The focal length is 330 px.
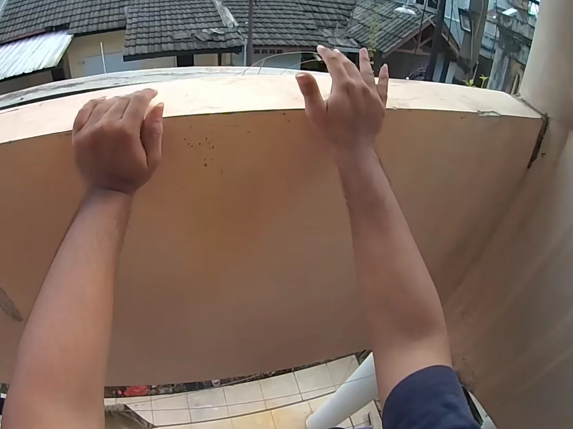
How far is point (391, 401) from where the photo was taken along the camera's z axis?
292 millimetres

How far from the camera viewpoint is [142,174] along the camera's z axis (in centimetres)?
34.1

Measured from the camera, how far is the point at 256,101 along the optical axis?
15.75 inches

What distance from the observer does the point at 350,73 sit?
0.401m

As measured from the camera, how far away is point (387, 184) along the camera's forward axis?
0.394 meters

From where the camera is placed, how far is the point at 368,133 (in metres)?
0.402

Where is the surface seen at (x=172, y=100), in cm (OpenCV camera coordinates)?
(-14.1, -14.6, 38.3)

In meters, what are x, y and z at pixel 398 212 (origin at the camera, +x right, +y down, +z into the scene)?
(0.137, -0.001, 0.386)

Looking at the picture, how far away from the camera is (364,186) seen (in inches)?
15.25

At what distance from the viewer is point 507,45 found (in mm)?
2237

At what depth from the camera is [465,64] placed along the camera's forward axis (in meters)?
3.305
